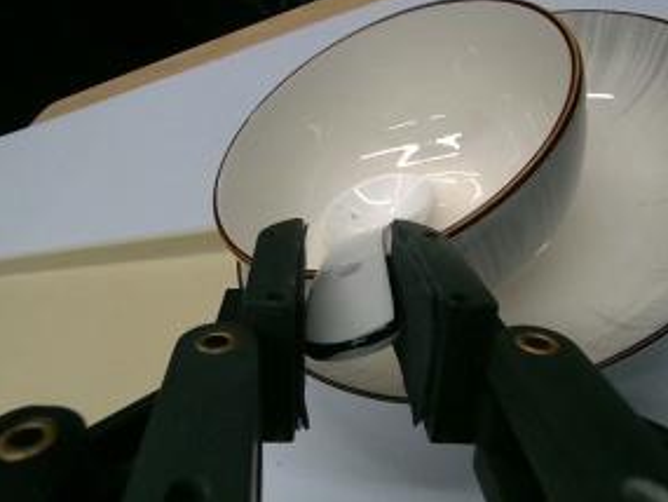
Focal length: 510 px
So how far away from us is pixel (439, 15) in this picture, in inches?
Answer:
7.0
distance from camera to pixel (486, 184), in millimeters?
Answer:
186
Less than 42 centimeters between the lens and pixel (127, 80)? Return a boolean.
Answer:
false
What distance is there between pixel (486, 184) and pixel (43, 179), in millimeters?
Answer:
428
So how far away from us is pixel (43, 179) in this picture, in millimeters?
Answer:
458
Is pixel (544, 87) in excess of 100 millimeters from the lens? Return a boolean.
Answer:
true
